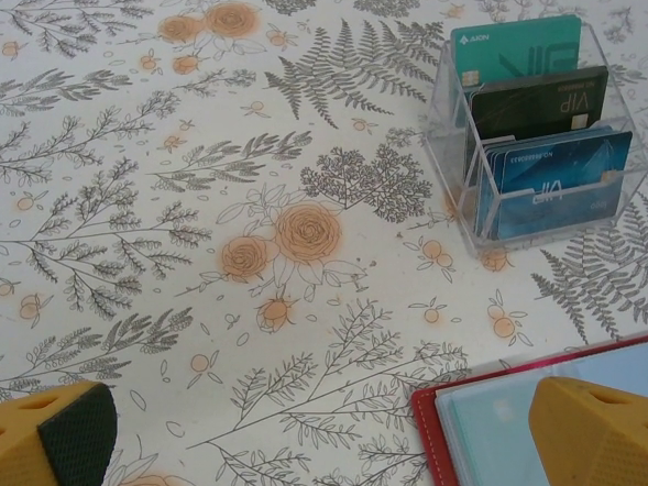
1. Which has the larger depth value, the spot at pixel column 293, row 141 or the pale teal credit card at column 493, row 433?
the spot at pixel column 293, row 141
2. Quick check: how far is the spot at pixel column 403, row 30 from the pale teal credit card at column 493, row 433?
roughly 30 centimeters
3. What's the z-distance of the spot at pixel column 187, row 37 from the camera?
roughly 33 centimeters
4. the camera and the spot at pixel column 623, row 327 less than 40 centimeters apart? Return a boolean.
true
